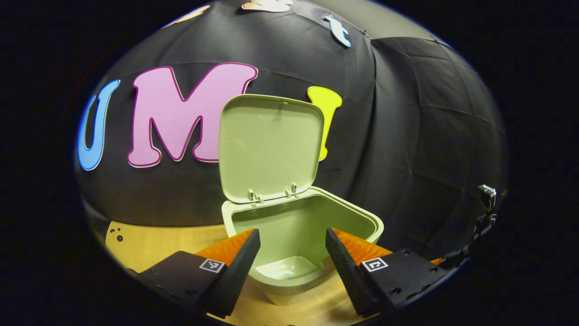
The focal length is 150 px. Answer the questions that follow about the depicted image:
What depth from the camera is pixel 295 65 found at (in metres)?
0.331

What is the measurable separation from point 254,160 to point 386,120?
554 mm

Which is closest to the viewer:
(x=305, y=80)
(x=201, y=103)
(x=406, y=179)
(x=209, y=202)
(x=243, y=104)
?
(x=243, y=104)

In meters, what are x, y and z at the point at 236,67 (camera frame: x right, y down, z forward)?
(-0.139, -0.299, 0.271)

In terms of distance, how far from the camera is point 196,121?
0.287 metres

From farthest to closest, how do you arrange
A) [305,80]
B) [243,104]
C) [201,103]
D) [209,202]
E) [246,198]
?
[209,202] > [305,80] > [201,103] > [246,198] > [243,104]

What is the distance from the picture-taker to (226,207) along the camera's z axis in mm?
221

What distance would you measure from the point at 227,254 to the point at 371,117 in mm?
675

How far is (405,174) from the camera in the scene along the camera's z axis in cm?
44.3

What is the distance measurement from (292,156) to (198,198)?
1.101ft

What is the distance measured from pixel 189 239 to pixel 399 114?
967 mm

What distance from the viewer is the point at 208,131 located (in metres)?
0.315

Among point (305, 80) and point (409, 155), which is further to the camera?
point (409, 155)

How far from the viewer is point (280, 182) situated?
267mm

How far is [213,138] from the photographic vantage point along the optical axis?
12.92 inches

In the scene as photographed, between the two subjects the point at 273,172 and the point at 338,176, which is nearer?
the point at 273,172

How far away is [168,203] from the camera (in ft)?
1.066

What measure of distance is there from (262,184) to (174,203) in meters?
0.338

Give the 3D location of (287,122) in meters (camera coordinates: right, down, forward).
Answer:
(-0.004, -0.088, 0.231)

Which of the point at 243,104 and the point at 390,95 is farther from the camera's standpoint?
the point at 390,95

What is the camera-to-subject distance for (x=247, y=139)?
0.211 m

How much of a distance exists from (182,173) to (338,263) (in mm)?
412

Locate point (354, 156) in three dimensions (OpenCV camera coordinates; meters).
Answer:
(0.272, -0.057, 0.568)
